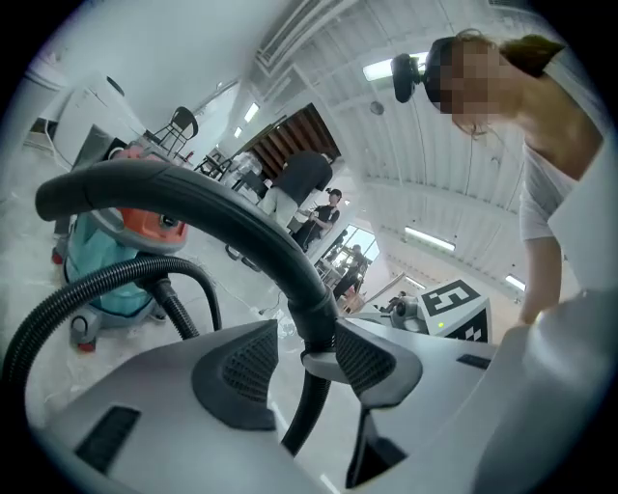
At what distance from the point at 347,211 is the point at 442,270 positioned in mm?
3533

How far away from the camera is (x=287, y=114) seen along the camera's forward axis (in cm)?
258.9

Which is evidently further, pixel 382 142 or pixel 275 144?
pixel 275 144

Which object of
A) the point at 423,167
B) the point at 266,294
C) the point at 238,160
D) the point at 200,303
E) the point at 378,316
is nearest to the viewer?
the point at 378,316

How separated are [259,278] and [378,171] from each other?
3082 millimetres

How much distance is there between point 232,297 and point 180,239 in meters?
0.738

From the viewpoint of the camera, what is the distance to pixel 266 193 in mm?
1561

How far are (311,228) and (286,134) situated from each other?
7.826 feet

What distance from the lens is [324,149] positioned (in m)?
2.937

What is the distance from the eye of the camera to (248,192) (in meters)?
2.469

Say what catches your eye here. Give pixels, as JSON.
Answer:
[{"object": "cuff", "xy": [314, 314]}]

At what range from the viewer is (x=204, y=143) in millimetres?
3783

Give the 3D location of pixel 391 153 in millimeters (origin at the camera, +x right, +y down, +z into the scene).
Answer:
(1502, -1708, 2149)

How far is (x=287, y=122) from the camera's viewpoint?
248.0 centimetres

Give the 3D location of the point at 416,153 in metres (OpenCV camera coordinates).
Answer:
(1.748, -1.529, 1.787)

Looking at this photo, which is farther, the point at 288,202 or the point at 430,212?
the point at 430,212

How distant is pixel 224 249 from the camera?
1.536 meters

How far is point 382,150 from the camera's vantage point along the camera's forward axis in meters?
2.215
